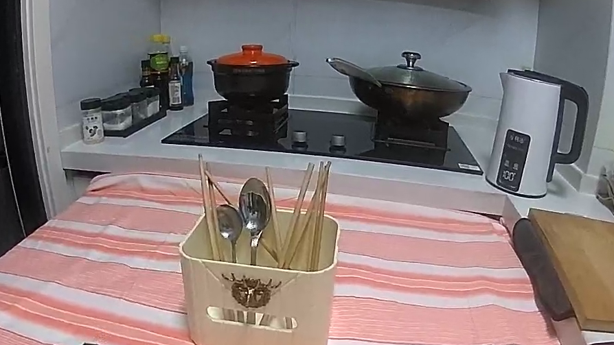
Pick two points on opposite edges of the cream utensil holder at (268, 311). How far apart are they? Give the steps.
Actual size: about 15.4 cm
Edges: (184, 292), (333, 288)
Size in pixels = sqrt((333 - 184)^2 + (292 - 288)^2) = 149 px
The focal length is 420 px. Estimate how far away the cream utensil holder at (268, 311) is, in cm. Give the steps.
Depth = focal length * actual size / size in pixels = 420 * 15.4 / 149 = 43.4 cm
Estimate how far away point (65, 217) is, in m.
0.737
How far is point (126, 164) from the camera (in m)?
0.903
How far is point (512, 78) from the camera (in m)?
0.696
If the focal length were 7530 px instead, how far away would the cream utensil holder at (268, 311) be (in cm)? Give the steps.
Depth = focal length * actual size / size in pixels = 7530 * 15.4 / 149 = 778.3 cm
